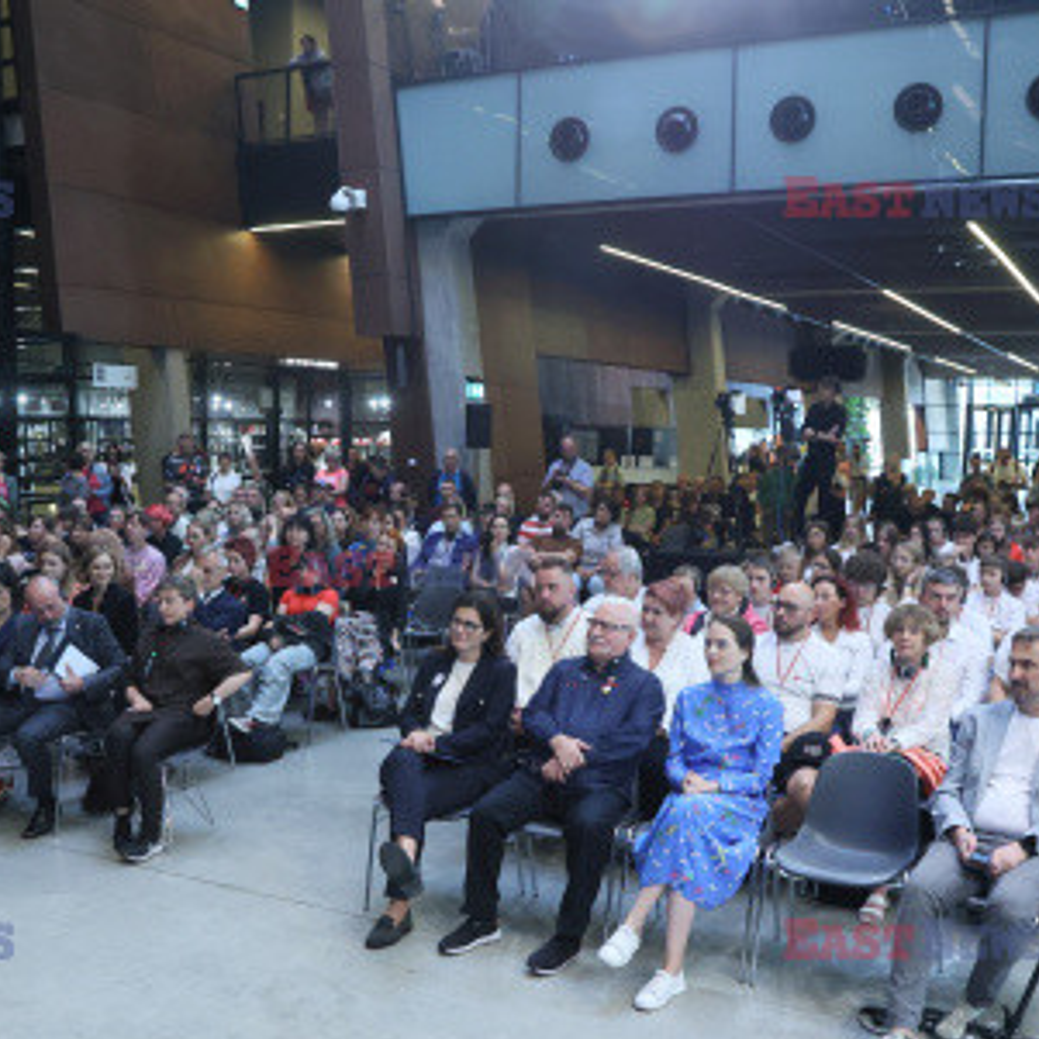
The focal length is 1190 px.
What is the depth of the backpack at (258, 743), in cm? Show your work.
Edges: (230, 742), (289, 742)
Actual size ~ 37.0 cm
Size in pixels = 289 - 230 = 59 px
Distance from the camera = focal length * actual size / size in pixels = 1190 * 37.0 / 59 = 746.3 cm
